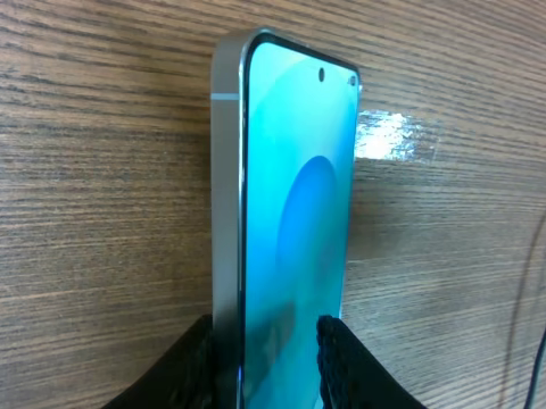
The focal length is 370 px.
Should the gripper go up or down in the onboard camera view so it's aimed squarely at the phone?
=> up
How deep is the phone relative to the fingertips, in the gripper's pointing direction?
=> about 14 mm
In the left-right direction, how far is the phone from the fingers?
=> right by 3 mm
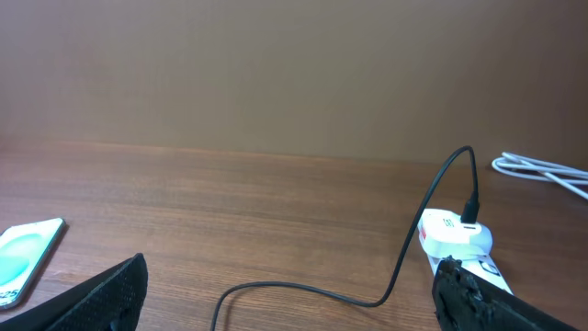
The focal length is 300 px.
How deep is the phone at (x=29, y=239) relative to the fingertips, in the gripper's pointing direction?
=> about 227 mm
In the left-right direction, how far is the phone at (x=29, y=239) from the fingers?
=> left by 333 mm
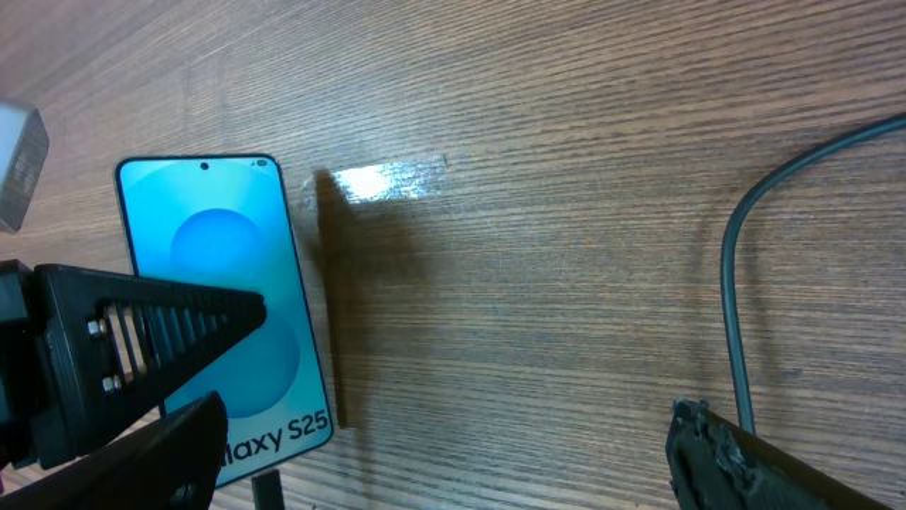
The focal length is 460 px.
How deep is the phone relative to the fingertips, in the gripper's pointing direction?
=> about 116 mm
In the left-right direction, how far is the phone from the fingers?
=> left by 107 mm
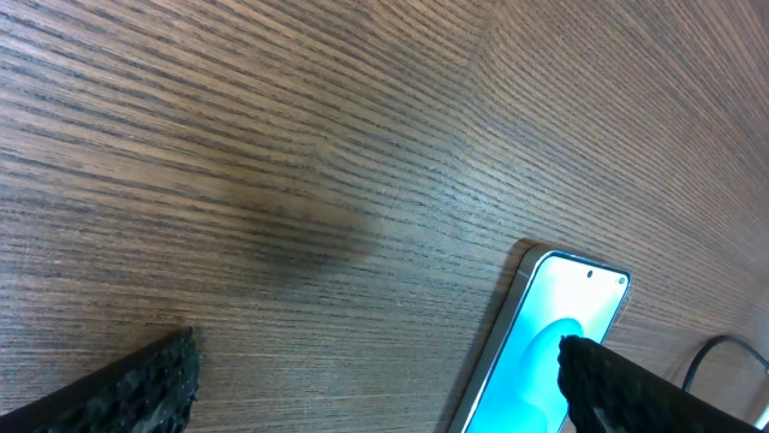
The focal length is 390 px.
How deep is the phone relative to the fingertips, in the gripper's pointing direction?
=> about 56 mm
In the left-right direction, how far is the phone from the fingers?
=> right by 74 mm
